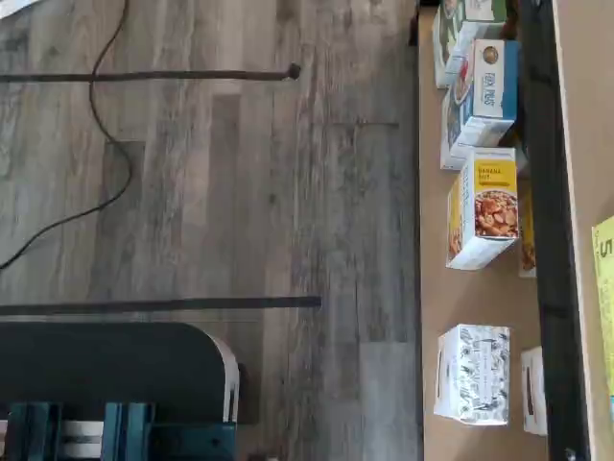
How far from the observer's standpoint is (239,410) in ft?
3.318

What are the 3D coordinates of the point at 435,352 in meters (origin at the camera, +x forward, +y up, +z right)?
(0.938, -0.181, 0.194)

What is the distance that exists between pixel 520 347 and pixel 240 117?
0.669 meters

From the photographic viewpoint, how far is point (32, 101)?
3.895ft

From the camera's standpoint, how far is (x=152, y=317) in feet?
3.474

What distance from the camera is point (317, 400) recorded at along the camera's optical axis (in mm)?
1005

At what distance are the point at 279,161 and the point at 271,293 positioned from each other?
258mm

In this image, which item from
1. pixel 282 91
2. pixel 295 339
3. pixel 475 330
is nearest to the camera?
pixel 475 330

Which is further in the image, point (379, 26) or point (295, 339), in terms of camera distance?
point (379, 26)

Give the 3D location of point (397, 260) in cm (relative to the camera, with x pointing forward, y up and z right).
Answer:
(106.0, -3.6, 15.1)

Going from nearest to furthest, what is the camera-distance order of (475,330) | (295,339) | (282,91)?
(475,330)
(295,339)
(282,91)

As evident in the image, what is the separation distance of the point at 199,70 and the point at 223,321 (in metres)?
0.515

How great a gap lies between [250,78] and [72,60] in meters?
0.377

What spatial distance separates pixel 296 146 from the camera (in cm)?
112.8

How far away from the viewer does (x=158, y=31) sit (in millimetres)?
1213

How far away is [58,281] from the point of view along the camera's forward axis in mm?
1090

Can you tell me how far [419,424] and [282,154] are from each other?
555 millimetres

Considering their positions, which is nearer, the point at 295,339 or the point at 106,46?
the point at 295,339

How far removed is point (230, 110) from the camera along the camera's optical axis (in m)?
1.156

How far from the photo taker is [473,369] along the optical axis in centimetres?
79.7

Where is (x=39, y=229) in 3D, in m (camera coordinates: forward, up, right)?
(1.118, 0.023, -0.528)

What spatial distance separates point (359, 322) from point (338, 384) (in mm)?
114

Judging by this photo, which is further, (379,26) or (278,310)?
(379,26)
